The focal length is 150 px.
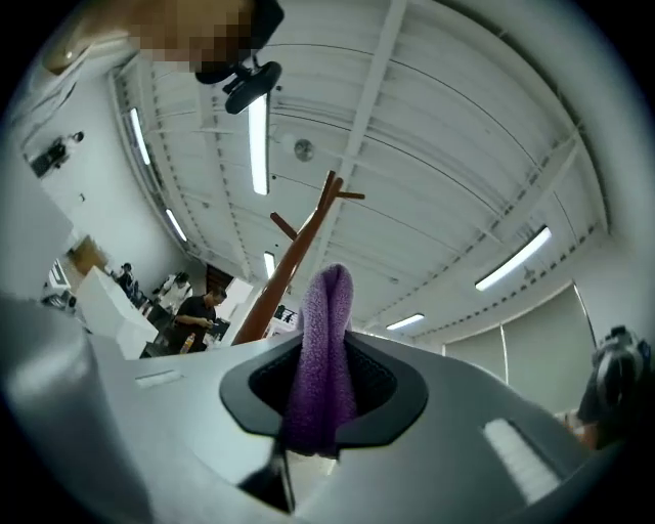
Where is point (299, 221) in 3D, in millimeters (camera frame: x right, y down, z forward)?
(-431, -523, 2248)

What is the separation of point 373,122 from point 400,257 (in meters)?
1.74

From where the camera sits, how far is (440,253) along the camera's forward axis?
1.86 meters

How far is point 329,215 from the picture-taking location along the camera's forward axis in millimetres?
1823

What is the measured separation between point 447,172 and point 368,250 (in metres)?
1.41

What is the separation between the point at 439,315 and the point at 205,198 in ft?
18.14

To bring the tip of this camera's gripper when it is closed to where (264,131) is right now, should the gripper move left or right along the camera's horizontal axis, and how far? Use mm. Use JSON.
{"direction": "left", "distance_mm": 569}

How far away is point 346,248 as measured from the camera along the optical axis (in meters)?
2.36

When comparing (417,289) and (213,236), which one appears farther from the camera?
(213,236)

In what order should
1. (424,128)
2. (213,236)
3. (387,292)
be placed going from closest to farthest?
(424,128), (387,292), (213,236)

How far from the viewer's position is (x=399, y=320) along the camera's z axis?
3108 mm

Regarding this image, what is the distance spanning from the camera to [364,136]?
1202 millimetres

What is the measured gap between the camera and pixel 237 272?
13.403ft

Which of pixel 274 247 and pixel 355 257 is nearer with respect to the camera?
pixel 355 257

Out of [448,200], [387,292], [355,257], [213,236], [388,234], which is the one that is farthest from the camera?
[213,236]

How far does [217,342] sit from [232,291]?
1.63 m

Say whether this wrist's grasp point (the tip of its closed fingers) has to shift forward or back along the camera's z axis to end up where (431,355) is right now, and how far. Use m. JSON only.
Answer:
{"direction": "back", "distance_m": 0.044}

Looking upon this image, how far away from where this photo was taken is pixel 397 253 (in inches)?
83.16

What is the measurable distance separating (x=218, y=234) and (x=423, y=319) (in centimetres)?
534.5

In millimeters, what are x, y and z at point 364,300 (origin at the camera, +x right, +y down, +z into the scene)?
(830, 994, 3382)

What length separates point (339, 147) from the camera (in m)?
1.33

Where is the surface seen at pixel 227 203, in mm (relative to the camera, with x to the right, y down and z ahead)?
(-1788, -952, 2387)

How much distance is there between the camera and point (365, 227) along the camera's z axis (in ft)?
6.46

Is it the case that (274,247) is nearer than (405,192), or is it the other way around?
(405,192)

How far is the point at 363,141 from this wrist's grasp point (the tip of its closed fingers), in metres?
1.64

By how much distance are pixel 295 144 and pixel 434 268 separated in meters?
2.41

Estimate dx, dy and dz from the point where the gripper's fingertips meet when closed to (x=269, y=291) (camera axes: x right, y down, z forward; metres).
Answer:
(-0.080, -0.002, 0.111)
